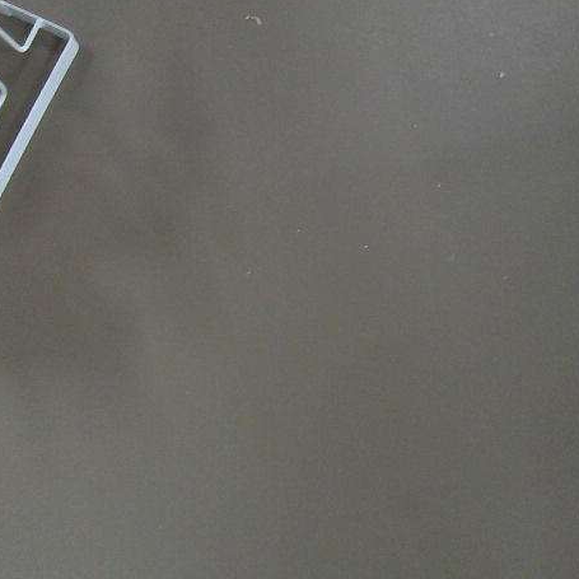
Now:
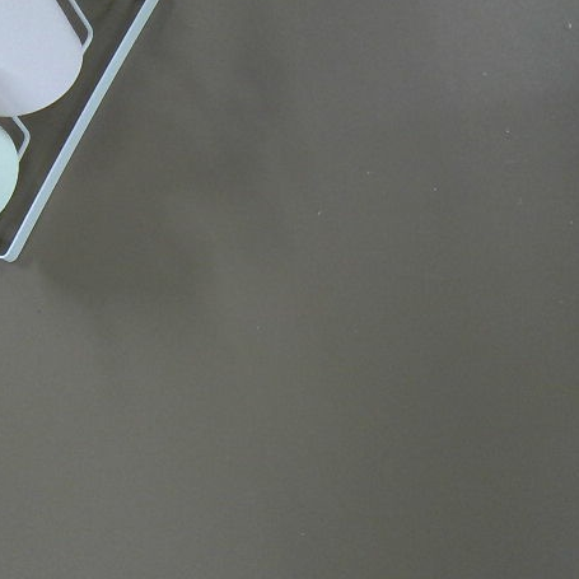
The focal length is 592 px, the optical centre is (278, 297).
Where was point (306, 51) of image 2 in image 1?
[232, 103]
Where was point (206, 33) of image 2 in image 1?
[129, 85]
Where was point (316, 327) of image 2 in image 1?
[244, 390]
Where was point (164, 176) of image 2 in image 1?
[87, 236]
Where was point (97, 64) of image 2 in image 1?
[14, 118]
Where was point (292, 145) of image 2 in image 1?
[218, 202]
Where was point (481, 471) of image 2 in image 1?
[411, 532]
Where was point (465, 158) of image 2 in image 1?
[394, 213]
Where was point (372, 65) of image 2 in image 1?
[300, 118]
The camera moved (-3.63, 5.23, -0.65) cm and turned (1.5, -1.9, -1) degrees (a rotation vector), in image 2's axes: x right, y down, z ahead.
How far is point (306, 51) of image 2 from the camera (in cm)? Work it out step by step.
Same point in image 1: (232, 103)
Lens distortion: small
Without the rotation = (232, 103) rotated by (-1.5, 1.9, 1) degrees = (255, 120)
Disparity in y = 120 - 51 = 69 px
Pixels from centre = 120 - 297 = -177 px
Depth = (focal length * move down - pixels from centre * move ahead) / disparity = (592 * 5.23 - (-177) * (-0.65)) / 69 = (3096.16 - 115.05) / 69 = 2981.11 / 69 = 43.2 cm
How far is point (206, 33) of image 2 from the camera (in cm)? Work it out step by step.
Same point in image 1: (129, 85)
Lens distortion: small
Without the rotation = (129, 85) rotated by (-1.5, 1.9, 1) degrees = (154, 102)
Disparity in y = 102 - 33 = 69 px
Pixels from centre = 102 - 297 = -195 px
Depth = (focal length * move down - pixels from centre * move ahead) / disparity = (592 * 5.23 - (-195) * (-0.65)) / 69 = (3096.16 - 126.75) / 69 = 2969.41 / 69 = 43.0 cm
